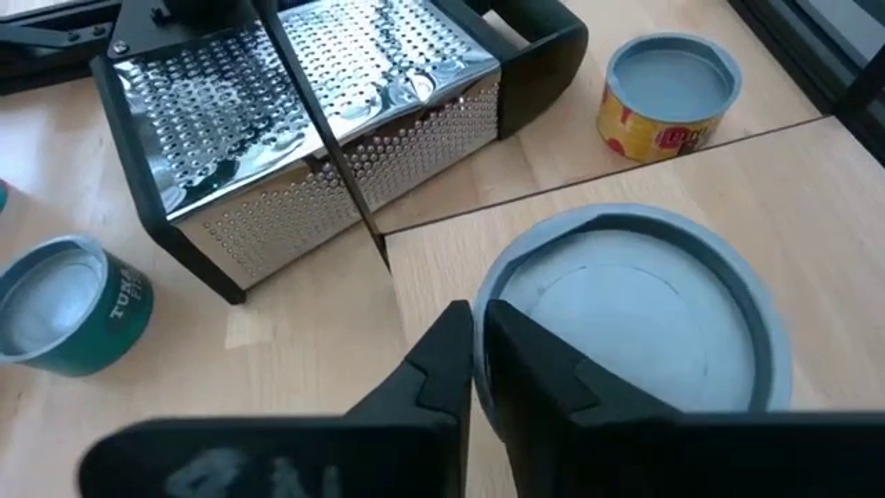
To line the gripper up with the can near <671, 91>, it should move 0.11 meters to the right and 0.05 meters up.
In this image, the depth of the teal tin near <75, 295> is roughly 0.22 meters.
With respect to the gripper tips, the lateral displacement of the teal tin near <75, 295> is 0.19 meters to the left.
The scene depth at the can near <671, 91> is 0.23 meters.
